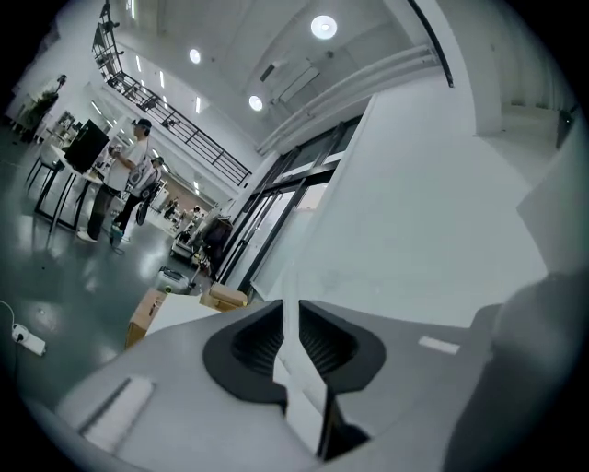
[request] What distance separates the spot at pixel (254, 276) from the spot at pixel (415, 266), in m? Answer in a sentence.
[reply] A string stretched from the spot at pixel (254, 276) to the spot at pixel (415, 266) would measure 1.772 metres.
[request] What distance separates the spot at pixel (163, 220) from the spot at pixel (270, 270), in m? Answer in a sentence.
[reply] A string stretched from the spot at pixel (163, 220) to the spot at pixel (270, 270) would measure 4.614 metres.
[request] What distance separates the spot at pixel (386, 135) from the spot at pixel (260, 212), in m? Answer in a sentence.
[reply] A string stretched from the spot at pixel (386, 135) to the spot at pixel (260, 212) would measure 2.449 metres.
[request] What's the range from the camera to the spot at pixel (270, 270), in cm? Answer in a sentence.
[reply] In this image, the depth of the spot at pixel (270, 270) is roughly 169.1 centimetres.
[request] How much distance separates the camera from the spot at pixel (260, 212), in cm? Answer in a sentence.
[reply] In camera coordinates, the spot at pixel (260, 212) has a depth of 284.8 centimetres.
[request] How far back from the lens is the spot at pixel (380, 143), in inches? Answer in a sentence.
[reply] The range from the camera to the spot at pixel (380, 143) is 40.7 inches.
